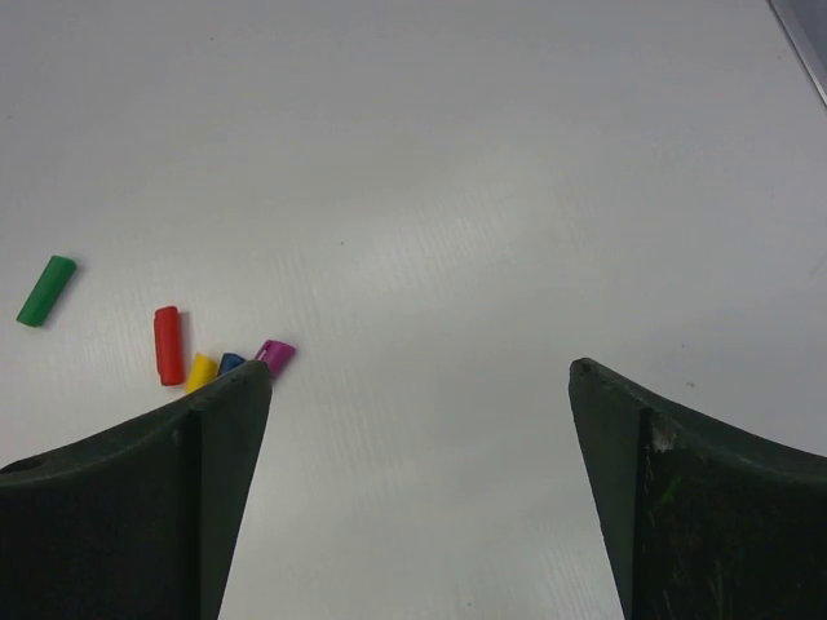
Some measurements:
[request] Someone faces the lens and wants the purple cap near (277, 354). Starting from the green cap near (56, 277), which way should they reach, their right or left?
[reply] Left
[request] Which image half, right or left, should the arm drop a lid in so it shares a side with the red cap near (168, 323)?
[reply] Left
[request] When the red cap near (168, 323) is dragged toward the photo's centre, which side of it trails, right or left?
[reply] Left
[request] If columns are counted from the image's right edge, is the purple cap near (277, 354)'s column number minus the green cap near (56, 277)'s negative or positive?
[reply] Negative
